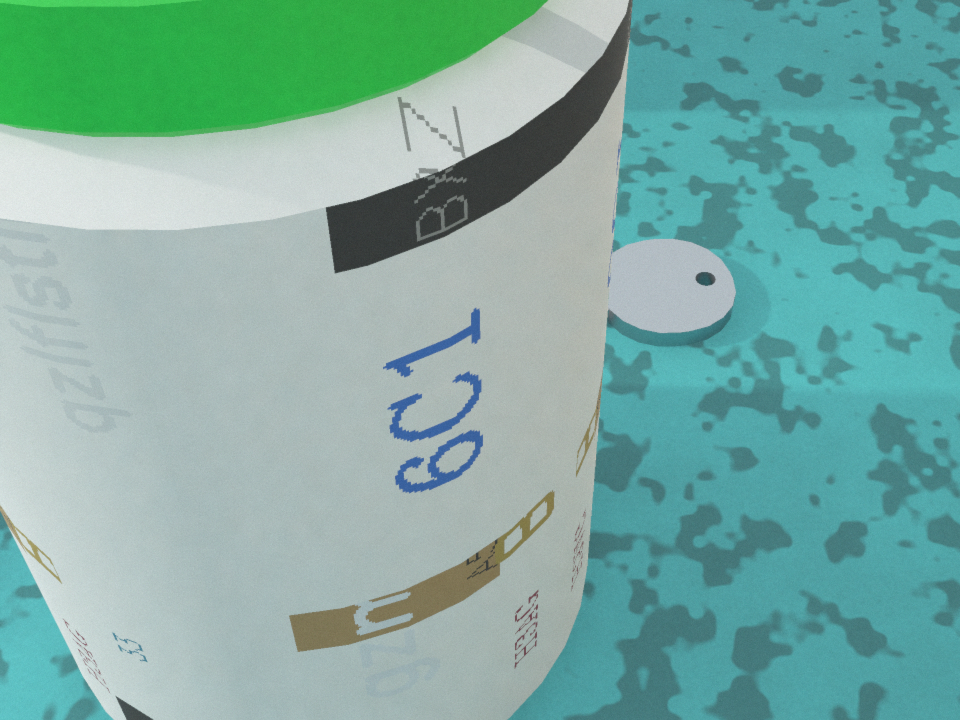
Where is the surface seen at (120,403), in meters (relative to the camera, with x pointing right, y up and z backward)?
(-0.033, -0.004, -0.117)

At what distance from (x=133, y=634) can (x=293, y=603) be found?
0.02 metres

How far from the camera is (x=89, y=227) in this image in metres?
0.10

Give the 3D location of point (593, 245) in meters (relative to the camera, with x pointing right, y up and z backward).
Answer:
(0.012, 0.012, -0.135)

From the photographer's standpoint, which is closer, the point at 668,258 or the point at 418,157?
the point at 418,157

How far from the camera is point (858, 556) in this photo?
0.21 meters

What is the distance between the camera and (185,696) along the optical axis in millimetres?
161

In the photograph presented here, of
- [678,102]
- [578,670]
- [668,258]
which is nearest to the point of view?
[578,670]

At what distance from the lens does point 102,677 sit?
0.566 feet

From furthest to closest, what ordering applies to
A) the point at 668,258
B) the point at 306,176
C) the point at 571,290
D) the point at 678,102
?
the point at 678,102 > the point at 668,258 > the point at 571,290 > the point at 306,176

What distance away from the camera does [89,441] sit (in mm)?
123

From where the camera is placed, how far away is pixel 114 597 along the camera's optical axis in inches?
5.79

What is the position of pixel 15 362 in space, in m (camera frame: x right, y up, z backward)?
(-0.043, 0.000, -0.118)

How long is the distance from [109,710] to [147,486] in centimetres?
7.2

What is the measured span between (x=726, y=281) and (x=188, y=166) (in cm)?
16.6

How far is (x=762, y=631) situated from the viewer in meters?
0.20

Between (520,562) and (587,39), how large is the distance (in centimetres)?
7.0

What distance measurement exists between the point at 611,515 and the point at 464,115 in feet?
0.40

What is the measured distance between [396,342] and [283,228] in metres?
0.02

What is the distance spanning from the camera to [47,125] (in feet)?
0.32

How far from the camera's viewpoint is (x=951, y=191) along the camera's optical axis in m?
0.27

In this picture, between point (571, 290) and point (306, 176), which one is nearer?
point (306, 176)
